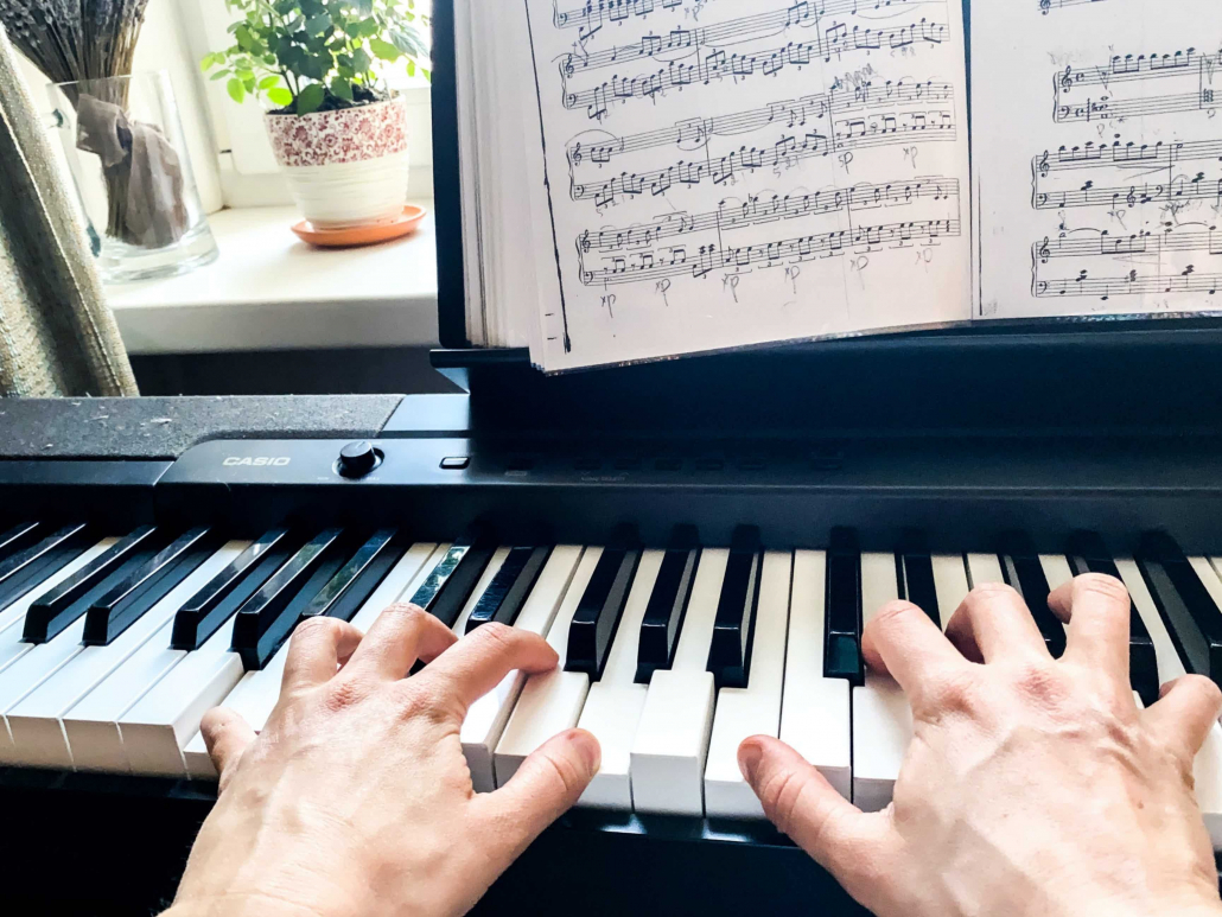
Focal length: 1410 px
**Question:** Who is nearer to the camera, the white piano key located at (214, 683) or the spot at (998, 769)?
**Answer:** spot at (998, 769)

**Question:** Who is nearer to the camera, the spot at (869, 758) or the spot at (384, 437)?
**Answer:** spot at (869, 758)

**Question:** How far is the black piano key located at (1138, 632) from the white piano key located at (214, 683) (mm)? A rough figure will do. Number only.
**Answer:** 362

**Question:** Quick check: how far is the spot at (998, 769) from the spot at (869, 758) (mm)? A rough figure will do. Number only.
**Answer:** 47

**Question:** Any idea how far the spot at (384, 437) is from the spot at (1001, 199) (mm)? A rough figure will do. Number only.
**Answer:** 302

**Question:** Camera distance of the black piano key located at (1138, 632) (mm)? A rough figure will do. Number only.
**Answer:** 540

